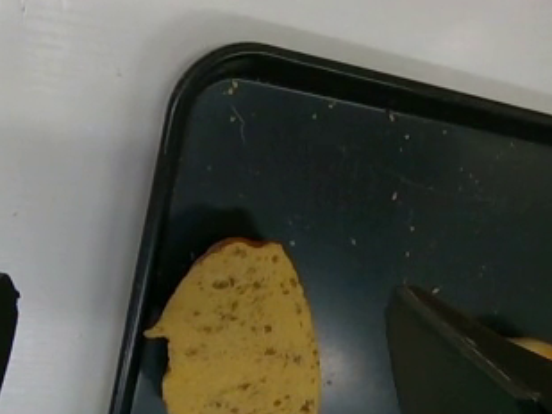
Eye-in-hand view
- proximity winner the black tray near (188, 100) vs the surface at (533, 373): the surface at (533, 373)
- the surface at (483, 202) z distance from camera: 402 mm
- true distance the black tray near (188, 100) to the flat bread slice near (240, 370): 131 mm
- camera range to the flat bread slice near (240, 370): 339 mm
